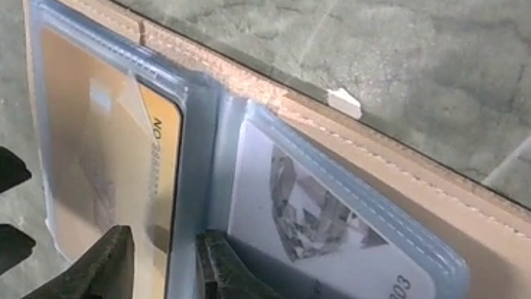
> Can you tell me the distance from the gripper's fingers to the gold card in centimeters? A rough figure will do. Spell it out.
three centimetres
